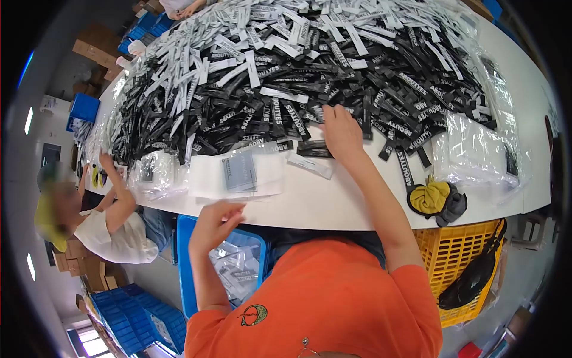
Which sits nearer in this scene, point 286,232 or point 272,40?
point 272,40

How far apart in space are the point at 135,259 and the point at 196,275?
67.1cm

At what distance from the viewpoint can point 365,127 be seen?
1.287 ft

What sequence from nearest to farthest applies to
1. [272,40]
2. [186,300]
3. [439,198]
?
[439,198] → [272,40] → [186,300]

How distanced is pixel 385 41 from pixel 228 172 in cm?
55.4

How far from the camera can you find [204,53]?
0.446 metres

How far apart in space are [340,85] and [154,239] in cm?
105.1

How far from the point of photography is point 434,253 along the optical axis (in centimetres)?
39.0

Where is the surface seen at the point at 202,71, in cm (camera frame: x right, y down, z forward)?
(-24.9, -32.4, 43.9)

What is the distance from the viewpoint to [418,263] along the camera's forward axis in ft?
0.865

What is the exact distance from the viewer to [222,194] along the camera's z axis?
495mm

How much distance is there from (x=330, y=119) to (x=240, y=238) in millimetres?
590

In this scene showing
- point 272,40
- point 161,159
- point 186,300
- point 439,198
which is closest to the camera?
point 439,198

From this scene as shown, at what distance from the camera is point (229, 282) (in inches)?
28.26

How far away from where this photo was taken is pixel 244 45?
421mm

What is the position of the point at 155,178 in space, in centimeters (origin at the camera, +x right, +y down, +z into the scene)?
(-41.6, -0.4, 47.9)

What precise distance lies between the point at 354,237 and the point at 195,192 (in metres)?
0.494

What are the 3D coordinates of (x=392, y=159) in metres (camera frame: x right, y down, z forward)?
(0.257, -0.047, 0.386)

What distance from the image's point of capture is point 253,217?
481 millimetres

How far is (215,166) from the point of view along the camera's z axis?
1.670 feet

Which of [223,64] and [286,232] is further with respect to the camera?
[286,232]

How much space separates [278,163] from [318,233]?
0.248 metres

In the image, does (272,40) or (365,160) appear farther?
(272,40)
